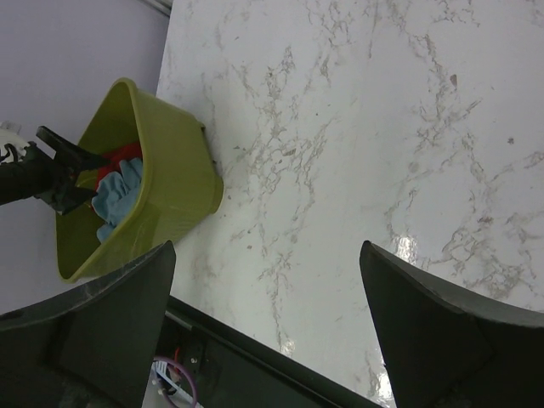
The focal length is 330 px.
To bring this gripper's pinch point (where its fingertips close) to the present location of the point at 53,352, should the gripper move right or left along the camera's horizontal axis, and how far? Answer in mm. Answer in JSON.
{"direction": "left", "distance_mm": 43}

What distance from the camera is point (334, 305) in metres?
0.437

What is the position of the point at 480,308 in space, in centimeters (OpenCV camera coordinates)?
(4.9, 2.5, 7.7)

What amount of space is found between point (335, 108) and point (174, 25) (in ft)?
1.885

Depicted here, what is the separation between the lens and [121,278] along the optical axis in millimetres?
103

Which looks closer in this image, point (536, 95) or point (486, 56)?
point (536, 95)

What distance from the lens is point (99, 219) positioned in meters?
0.784

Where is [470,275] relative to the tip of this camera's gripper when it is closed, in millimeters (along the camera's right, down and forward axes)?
(208, 52, 190)

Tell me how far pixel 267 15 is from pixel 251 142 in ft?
0.778

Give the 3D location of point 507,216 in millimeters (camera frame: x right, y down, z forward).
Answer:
(234, 11, 324)

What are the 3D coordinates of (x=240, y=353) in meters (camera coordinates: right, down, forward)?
(-0.047, 0.240, 0.535)

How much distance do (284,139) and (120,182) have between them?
0.380m

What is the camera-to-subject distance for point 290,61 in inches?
21.52

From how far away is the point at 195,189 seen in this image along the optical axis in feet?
1.833

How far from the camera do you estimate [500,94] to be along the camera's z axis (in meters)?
0.342

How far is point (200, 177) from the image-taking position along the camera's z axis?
56.8 cm

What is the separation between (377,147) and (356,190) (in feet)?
0.202

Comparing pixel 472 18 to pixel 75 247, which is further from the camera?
pixel 75 247

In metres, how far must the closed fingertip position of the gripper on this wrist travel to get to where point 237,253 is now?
0.430

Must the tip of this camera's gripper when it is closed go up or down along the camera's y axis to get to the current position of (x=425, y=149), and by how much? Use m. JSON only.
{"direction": "up", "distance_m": 0.086}

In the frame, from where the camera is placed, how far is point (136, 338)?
0.108m

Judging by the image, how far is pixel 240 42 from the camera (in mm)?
641

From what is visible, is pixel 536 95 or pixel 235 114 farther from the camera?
pixel 235 114

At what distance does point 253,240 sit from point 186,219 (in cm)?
13.5

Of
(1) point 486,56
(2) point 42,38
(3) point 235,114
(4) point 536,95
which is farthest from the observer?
(2) point 42,38

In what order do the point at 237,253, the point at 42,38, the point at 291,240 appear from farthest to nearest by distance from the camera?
the point at 42,38 > the point at 237,253 > the point at 291,240

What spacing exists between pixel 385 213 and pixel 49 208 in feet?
2.355
